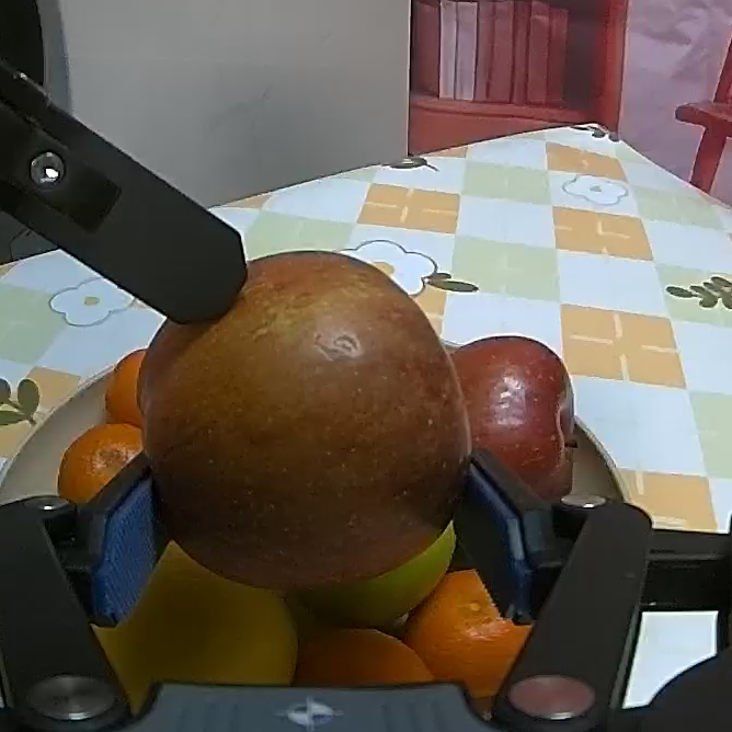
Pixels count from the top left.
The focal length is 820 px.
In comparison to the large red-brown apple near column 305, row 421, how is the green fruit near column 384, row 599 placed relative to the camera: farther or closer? farther
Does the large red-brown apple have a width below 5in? Yes
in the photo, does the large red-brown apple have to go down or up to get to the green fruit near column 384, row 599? down
